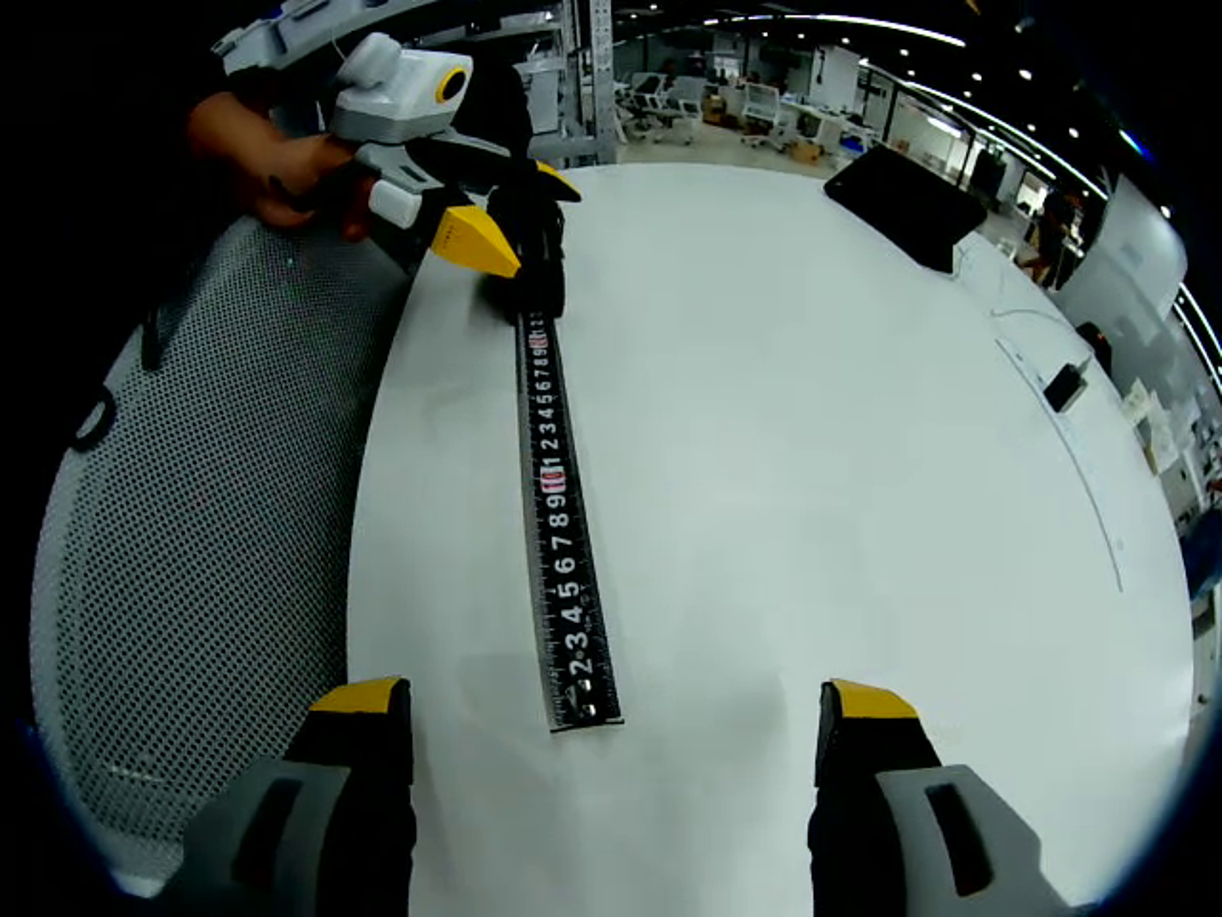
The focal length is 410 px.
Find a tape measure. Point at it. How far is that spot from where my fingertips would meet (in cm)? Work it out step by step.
Where the fingertips would meet: pixel (626, 668), depth ≈ 12.5 cm
Tape measure: pixel (575, 654), depth ≈ 13.3 cm
Forward = object depth - fingertip depth = 13.3 - 12.5 = 0.8 cm
Right of the fingertips ≈ -1.8 cm
Down from the fingertips ≈ -0.2 cm
Total distance = √(forward² + right² + down²) = √(0.8² + (-1.8)² + (-0.2)²) = 2.0 cm
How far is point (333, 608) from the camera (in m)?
0.167
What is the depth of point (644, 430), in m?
0.197
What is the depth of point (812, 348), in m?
0.232
